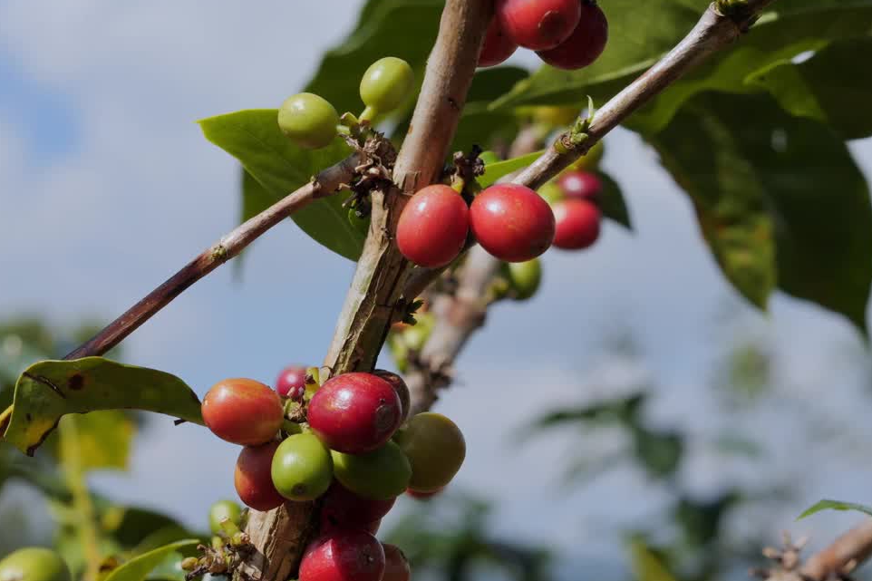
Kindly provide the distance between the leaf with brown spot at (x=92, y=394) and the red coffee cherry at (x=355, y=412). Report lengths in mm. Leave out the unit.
45
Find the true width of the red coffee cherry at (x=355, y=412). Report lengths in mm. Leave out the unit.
15
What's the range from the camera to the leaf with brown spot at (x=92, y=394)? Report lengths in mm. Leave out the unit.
248
